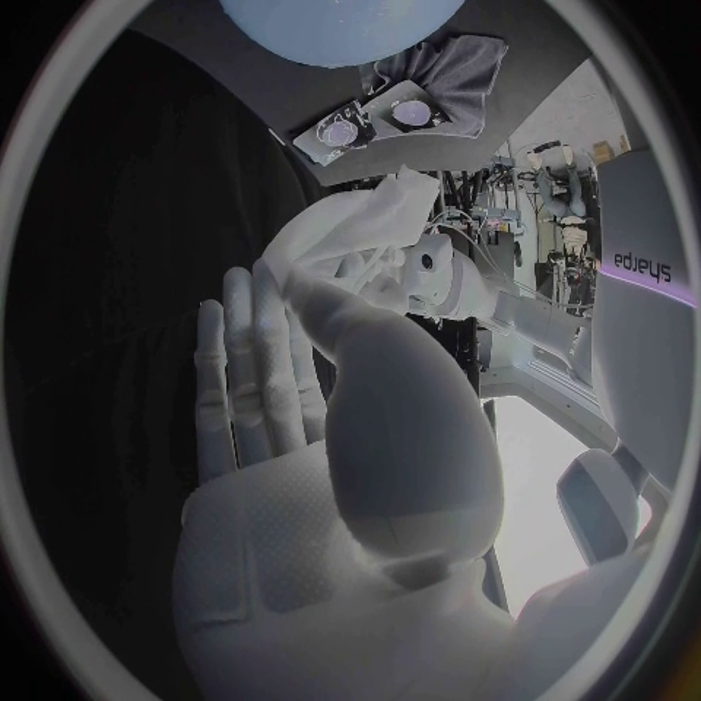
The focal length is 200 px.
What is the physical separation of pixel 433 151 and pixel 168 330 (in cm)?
82.1

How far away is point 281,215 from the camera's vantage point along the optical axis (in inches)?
34.61

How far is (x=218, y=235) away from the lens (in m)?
0.517

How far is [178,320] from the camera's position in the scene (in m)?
0.408

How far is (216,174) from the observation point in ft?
1.527

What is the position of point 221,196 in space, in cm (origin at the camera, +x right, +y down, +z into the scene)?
(-41.1, -40.9, 50.3)

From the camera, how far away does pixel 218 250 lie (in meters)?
0.524

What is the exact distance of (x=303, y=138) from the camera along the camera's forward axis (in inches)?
13.77

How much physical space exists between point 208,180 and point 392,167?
59.7 cm

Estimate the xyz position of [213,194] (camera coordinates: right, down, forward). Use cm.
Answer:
(-41.8, -39.7, 47.2)

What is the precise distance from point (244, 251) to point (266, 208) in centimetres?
24.6

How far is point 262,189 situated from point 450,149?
0.744 meters

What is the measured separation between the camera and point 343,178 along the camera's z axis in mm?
610

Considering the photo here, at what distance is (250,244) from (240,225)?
76mm

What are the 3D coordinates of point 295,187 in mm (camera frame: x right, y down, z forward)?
(-293, -780, 1009)

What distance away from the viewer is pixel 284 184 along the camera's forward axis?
2.901 feet

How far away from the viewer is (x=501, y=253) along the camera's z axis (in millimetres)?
1084
